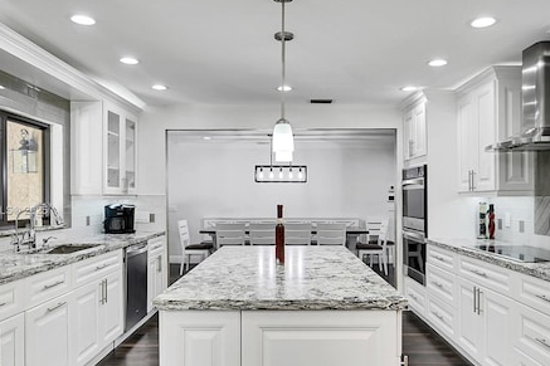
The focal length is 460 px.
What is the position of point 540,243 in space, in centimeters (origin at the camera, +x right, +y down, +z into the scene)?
(207, 47, 351)

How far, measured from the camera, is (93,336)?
11.0ft

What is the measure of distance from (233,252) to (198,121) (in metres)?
2.54

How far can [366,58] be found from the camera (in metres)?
3.62

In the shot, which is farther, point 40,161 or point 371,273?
point 40,161

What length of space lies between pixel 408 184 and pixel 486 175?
1.31 meters

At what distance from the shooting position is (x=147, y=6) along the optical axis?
2.70m

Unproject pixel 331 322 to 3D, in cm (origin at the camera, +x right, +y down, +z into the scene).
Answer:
(22, 54, 175)

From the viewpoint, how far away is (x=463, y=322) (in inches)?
135

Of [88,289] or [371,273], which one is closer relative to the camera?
[371,273]

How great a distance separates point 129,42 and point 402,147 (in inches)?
131

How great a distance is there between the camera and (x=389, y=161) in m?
9.69

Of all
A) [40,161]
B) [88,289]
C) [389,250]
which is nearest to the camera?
[88,289]

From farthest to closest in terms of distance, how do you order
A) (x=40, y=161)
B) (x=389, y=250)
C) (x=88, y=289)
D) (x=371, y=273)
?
(x=389, y=250) → (x=40, y=161) → (x=88, y=289) → (x=371, y=273)

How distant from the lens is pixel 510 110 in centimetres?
370

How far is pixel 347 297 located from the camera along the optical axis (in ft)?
5.78

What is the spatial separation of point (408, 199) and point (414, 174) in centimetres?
33

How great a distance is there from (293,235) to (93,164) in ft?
12.2

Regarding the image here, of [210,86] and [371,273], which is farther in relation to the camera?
[210,86]

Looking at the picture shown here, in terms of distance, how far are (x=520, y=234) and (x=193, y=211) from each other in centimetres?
687

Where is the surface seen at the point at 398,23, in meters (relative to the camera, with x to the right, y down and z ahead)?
(0.77, -0.99, 2.91)

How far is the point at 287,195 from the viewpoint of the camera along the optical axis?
9.76 metres

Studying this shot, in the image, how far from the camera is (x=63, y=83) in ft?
12.1
